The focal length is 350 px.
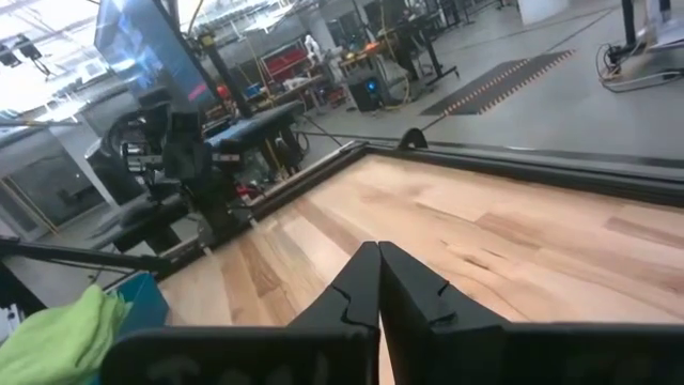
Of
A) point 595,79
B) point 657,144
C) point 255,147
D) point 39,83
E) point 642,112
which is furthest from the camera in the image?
point 39,83

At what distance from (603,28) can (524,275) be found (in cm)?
454.1

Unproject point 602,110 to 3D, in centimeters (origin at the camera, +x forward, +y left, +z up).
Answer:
(226.8, -171.5, 55.0)

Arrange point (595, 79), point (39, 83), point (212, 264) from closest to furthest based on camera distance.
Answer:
point (212, 264) < point (595, 79) < point (39, 83)

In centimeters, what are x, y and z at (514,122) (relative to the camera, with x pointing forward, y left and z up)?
(268.7, -133.9, 55.7)

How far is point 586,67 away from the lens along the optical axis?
2982mm

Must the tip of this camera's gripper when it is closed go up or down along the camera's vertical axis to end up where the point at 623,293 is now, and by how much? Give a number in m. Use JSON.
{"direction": "down", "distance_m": 0.056}

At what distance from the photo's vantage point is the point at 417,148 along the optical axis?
26.95 inches

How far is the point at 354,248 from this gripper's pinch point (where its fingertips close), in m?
0.376

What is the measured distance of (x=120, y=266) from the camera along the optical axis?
26.00 inches

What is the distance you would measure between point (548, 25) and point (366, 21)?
241.6cm

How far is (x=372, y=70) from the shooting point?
437.6 cm

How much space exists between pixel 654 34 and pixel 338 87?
3.169m

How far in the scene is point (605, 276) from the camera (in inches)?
10.85

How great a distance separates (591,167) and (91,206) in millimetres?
4712

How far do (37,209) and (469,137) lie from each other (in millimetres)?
4458

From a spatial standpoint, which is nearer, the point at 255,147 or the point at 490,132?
the point at 255,147

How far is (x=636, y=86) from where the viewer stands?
232.7cm

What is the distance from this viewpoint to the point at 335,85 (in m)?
4.656

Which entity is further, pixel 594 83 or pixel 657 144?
pixel 594 83

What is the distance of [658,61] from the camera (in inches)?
96.27

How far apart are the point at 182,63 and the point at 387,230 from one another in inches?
31.53

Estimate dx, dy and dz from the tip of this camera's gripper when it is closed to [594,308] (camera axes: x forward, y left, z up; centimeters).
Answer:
(14.8, -17.8, -6.7)

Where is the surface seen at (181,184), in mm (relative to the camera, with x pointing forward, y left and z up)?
(675, 313, 19)

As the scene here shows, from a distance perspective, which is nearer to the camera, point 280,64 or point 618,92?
point 618,92

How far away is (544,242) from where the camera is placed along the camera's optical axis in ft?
1.107

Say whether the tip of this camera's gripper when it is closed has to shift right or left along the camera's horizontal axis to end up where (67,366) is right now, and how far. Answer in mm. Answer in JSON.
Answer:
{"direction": "left", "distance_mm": 267}
